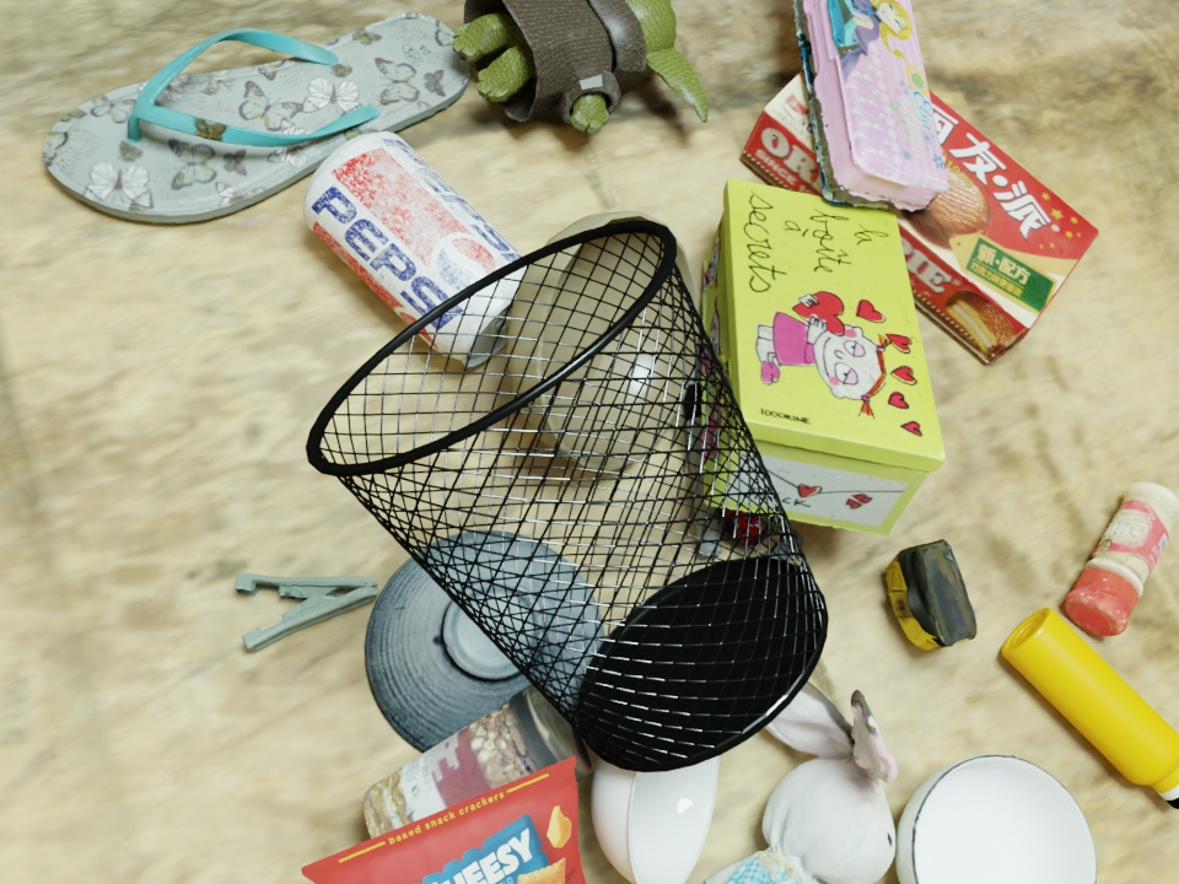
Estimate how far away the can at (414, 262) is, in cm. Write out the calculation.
Endpoints: (321, 165), (499, 337)
True size ≈ 14.9 cm
Size in the image = √((499 − 321)² + (337 − 165)²) = 248 px
Focal length ≈ 1130 px
Depth = focal length × true size ÷ size in the image = 1130 × 14.9 ÷ 248 = 67.9 cm
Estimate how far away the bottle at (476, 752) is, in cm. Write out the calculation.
Endpoints: (363, 803), (577, 741)
True size ≈ 11.5 cm
Size in the image = √((577 − 363)² + (803 − 741)²) = 223 px
Depth = focal length × true size ÷ size in the image = 1130 × 11.5 ÷ 223 = 58.3 cm
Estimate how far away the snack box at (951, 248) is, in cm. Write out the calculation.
Endpoints: (785, 86), (1048, 304)
True size ≈ 24.2 cm
Size in the image = √((1048 − 785)² + (304 − 86)²) = 342 px
Depth = focal length × true size ÷ size in the image = 1130 × 24.2 ÷ 342 = 80.0 cm
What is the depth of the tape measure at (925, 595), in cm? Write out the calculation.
Endpoints: (911, 546), (945, 646)
True size ≈ 6.5 cm
Size in the image = √((945 − 911)² + (646 − 546)²) = 106 px
Depth = focal length × true size ÷ size in the image = 1130 × 6.5 ÷ 106 = 69.3 cm
